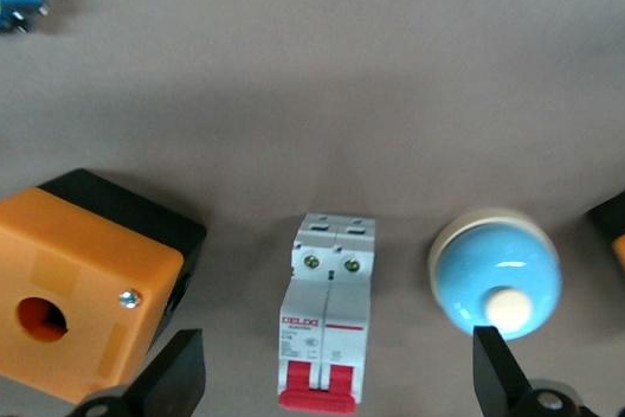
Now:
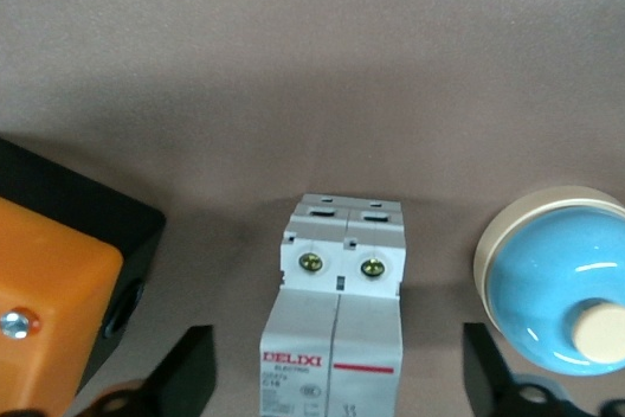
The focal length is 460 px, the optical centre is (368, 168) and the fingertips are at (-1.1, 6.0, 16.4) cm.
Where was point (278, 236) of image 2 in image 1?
[289, 244]
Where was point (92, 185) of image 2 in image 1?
[157, 207]
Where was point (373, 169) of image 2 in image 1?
[356, 194]
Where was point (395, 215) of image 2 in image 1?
[370, 229]
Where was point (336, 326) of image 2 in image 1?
[327, 301]
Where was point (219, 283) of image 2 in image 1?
[245, 277]
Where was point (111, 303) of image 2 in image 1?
[173, 290]
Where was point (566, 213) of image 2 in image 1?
[489, 228]
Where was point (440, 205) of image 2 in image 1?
[403, 222]
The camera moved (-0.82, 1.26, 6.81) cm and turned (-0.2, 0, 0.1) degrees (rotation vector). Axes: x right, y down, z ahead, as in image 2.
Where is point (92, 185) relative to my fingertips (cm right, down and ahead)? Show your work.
Match in image 1: (157, 207)
Lens distortion: small
Without the rotation = (157, 207) rotated by (0.2, 0, -0.1) degrees = (157, 206)
Shift in x = 157 - 92 = 65 px
Pixels from centre = 157 - 368 = -211 px
Depth = (focal length * move right - pixels from centre * move ahead) / shift = (460 * (-0.82) - (-211) * 6.81) / 65 = (-377.2 - (-1436.91)) / 65 = 1059.71 / 65 = 16.3 cm
Right of the camera = (x - centre x) * depth / focal length = (92 - 368) * 16.3 / 460 = -9.8 cm
Down from the camera = (y - centre y) * depth / focal length = (185 - 168) * 16.3 / 460 = 0.6 cm
From the fingertips = (right, down, depth) - fingertips = (-9.8, 0.6, 16.3) - (-1.1, 6.0, 16.4) = (-8.7, -5.4, -0.1) cm
Between the fingers? no
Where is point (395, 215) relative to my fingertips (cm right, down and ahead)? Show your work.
Match in image 1: (370, 229)
Lens distortion: small
Without the rotation = (370, 229) rotated by (0.2, 0, -0.1) degrees = (370, 227)
Shift in x = 370 - 395 = -25 px
Pixels from centre = 370 - 368 = 2 px
Depth = (focal length * move right - pixels from centre * move ahead) / shift = (460 * (-0.82) - 2 * 6.81) / (-25) = (-377.2 - 13.62) / (-25) = -390.82 / (-25) = 15.6 cm
Right of the camera = (x - centre x) * depth / focal length = (395 - 368) * 15.6 / 460 = 0.9 cm
Down from the camera = (y - centre y) * depth / focal length = (215 - 168) * 15.6 / 460 = 1.6 cm
From the fingertips = (right, down, depth) - fingertips = (0.9, 1.6, 15.6) - (-1.1, 6.0, 16.4) = (2.0, -4.4, -0.8) cm
Between the fingers? no
